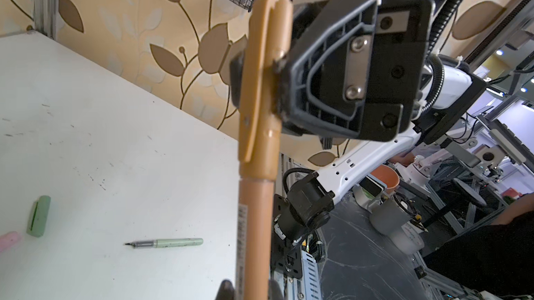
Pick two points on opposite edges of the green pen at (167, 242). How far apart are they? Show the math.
Real size ≈ 12.2 cm
Opposite edges: (125, 244), (202, 242)
Apparent size = √((202 − 125)² + (244 − 242)²) = 77 px
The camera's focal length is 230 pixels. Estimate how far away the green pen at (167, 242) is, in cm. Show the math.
Distance = focal length × real size / apparent size = 230 × 12.2 / 77 = 36.4 cm
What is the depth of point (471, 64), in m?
0.562
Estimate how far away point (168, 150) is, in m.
0.537
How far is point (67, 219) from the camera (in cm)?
33.9
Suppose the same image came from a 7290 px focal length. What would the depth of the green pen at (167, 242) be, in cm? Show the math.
Distance = focal length × real size / apparent size = 7290 × 12.2 / 77 = 1155.0 cm
